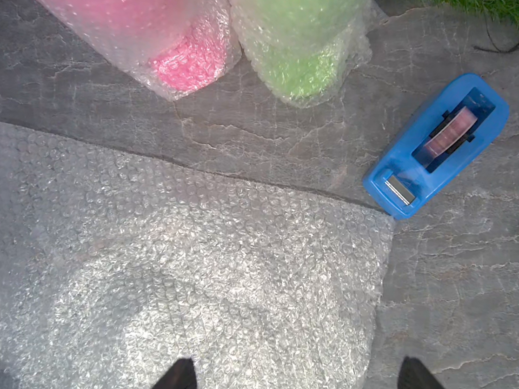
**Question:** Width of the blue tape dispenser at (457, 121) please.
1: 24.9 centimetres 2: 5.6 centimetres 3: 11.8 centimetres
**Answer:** 2

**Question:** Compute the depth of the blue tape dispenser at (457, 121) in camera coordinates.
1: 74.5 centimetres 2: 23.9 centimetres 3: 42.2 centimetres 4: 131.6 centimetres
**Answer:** 2

